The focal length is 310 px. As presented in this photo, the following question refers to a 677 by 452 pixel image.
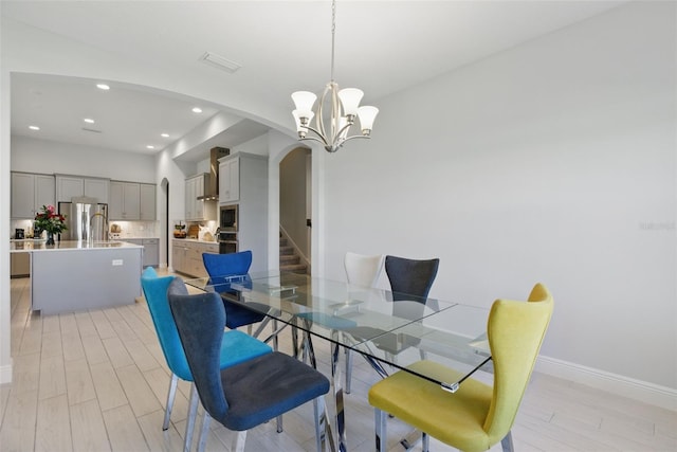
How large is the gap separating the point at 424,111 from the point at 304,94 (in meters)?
1.82

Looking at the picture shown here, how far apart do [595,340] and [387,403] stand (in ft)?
6.70

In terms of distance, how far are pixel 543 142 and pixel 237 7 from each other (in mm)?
2617

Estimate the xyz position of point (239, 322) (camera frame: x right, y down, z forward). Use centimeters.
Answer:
(-78, 76, 244)

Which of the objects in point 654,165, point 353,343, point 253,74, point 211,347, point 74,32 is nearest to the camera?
point 211,347

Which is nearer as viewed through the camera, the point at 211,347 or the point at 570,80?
the point at 211,347

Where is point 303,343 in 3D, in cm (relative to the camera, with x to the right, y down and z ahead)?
(-24, 80, 212)

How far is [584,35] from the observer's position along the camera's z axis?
7.83 feet

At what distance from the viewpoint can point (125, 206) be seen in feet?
25.8

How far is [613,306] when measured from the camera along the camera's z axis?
2285 millimetres

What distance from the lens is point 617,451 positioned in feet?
5.43

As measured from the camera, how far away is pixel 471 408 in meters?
1.25

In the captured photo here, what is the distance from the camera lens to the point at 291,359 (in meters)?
1.62

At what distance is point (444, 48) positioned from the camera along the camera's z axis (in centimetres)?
274

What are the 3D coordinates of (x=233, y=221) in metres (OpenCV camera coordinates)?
(-1.88, -0.08, 5.54)

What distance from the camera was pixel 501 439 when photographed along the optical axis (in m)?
1.20

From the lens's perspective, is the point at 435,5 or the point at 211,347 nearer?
the point at 211,347

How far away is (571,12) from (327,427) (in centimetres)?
324

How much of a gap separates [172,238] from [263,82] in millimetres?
5505

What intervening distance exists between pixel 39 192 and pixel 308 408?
324 inches

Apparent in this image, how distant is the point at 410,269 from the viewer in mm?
2574

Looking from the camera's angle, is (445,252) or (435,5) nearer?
(435,5)

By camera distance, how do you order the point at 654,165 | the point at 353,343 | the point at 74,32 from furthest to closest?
1. the point at 74,32
2. the point at 654,165
3. the point at 353,343
